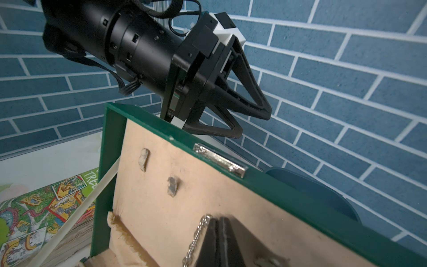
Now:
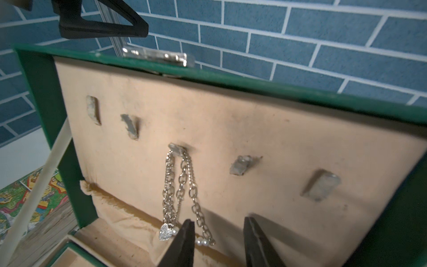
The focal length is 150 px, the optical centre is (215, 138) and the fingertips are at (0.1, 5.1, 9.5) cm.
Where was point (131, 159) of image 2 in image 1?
[162, 211]
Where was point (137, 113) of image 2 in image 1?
[181, 176]
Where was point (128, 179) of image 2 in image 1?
[152, 227]
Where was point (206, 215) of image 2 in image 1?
out of view
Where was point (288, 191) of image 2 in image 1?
out of view
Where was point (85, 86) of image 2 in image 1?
[143, 139]
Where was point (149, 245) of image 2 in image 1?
out of view
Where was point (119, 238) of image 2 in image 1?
out of view
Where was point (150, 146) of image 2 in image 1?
[183, 206]
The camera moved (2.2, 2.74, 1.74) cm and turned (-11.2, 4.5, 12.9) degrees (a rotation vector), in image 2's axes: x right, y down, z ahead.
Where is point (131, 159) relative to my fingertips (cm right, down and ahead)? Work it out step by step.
In image 1: (162, 211)
Lens distortion: small
Corrected for the turn = (162, 211) rotated by (11.2, -4.5, -12.9) degrees = (167, 189)
Disparity in x = 167 − 131 = 36 px
Pixels from centre = 167 − 215 = -48 px
Depth = (focal length × move right − pixels from centre × move ahead) ÷ disparity = (150 × 2.2 − (-48) × 1.74) ÷ 36 = (330 − (-83.52)) ÷ 36 = 413.52 ÷ 36 = 11.5 cm
Right of the camera = (x − centre x) × depth ÷ focal length = (131 − 215) × 11.5 ÷ 150 = -6.4 cm
Down from the camera = (y − centre y) × depth ÷ focal length = (159 − 138) × 11.5 ÷ 150 = 1.6 cm
From the fingertips = (right, down, depth) − fingertips = (-6.4, 1.6, 11.5) − (0.1, 5.1, 9.5) = (-6.5, -3.5, 2.0) cm
Would closing now pinch that exact spot? no
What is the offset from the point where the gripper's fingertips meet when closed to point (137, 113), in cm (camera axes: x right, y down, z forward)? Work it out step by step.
In image 1: (181, 176)
Lens distortion: small, but non-square pixels can throw off triangulation
Depth ≈ 10.1 cm
Right of the camera = (x − centre x) × depth ÷ focal length = (137 − 215) × 10.1 ÷ 150 = -5.3 cm
Down from the camera = (y − centre y) × depth ÷ focal length = (113 − 138) × 10.1 ÷ 150 = -1.7 cm
From the fingertips = (right, down, depth) − fingertips = (-5.3, -1.7, 10.1) − (0.1, 5.1, 9.5) = (-5.4, -6.8, 0.6) cm
Would closing now pinch that exact spot? no
